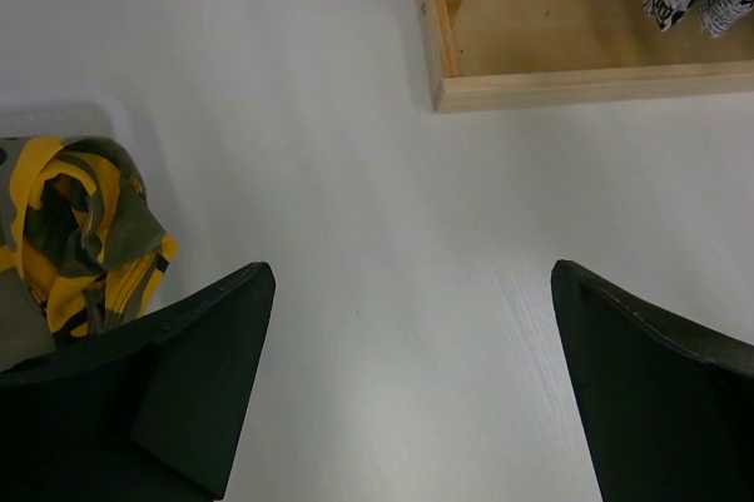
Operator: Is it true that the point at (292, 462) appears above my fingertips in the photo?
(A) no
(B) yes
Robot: A
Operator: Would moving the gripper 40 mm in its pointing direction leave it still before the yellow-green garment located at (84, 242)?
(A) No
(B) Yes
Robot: B
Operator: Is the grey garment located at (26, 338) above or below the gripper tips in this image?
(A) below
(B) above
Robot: A
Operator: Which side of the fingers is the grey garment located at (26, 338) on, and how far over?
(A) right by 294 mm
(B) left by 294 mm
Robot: B
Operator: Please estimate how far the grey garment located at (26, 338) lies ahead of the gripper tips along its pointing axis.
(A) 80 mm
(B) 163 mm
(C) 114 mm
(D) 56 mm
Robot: A
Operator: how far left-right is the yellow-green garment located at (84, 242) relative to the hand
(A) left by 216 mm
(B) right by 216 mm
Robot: A
